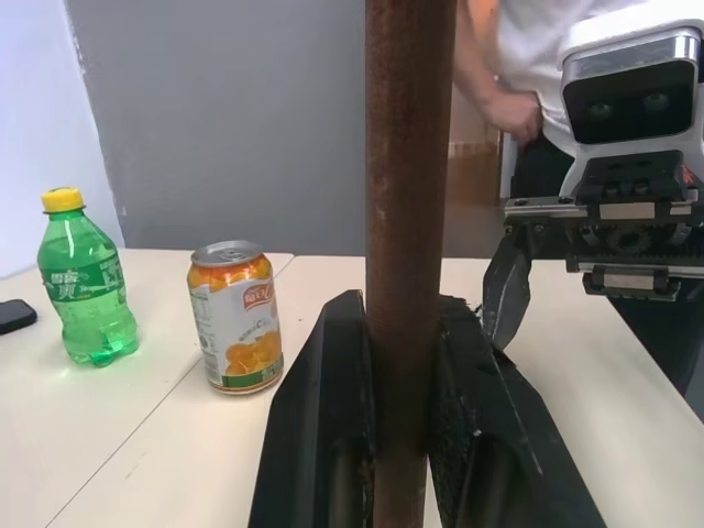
- pixel (686, 133) z distance from camera: 16.3 centimeters.
- pixel (132, 473) to pixel (69, 253) dist: 18.0 centimeters.
- pixel (617, 54) camera depth: 15.2 centimeters.
- distance camera to pixel (132, 473): 27.6 centimeters.
- range delta pixel (69, 253) minus pixel (416, 101): 28.2 centimeters.
- viewer distance to pixel (541, 405): 6.3 centimeters.
- estimated depth of pixel (426, 75): 6.2 centimeters.
